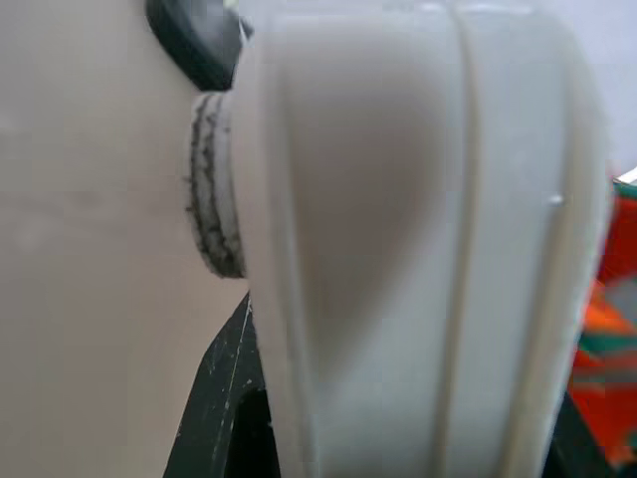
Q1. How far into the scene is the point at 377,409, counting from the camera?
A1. Depth: 5.7 cm.

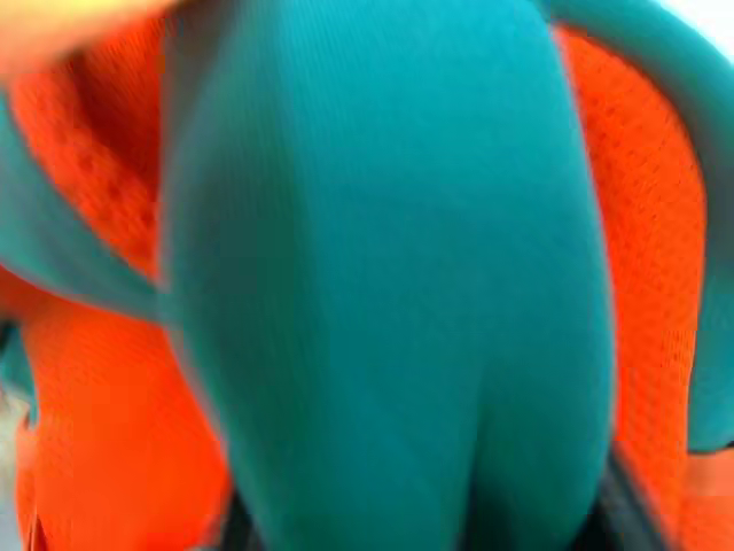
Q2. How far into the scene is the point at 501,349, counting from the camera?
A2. Depth: 5.7 cm.

